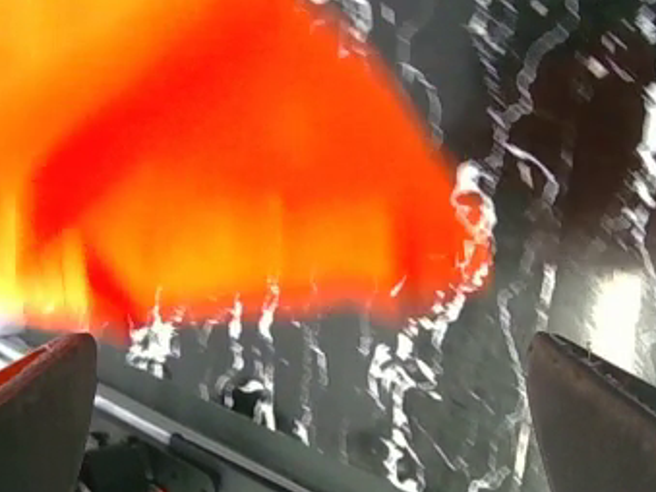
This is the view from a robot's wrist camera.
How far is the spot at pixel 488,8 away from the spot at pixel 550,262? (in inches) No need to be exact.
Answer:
6 in
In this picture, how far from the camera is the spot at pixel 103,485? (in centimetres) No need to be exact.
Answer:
59 cm
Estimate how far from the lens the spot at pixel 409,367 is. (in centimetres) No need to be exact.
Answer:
47 cm
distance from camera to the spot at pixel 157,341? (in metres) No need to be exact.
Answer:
0.64 m
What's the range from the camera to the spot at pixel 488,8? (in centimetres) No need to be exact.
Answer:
43 cm
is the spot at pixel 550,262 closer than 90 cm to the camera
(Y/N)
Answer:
Y
